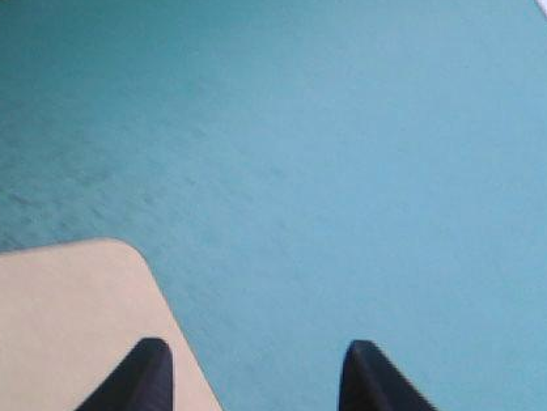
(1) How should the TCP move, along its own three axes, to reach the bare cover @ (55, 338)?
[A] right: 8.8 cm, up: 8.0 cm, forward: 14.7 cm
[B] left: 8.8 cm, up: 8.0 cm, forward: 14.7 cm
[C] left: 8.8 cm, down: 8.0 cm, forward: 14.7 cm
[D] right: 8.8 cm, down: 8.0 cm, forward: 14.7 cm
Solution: C
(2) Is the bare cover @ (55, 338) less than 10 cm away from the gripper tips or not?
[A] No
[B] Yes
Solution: A
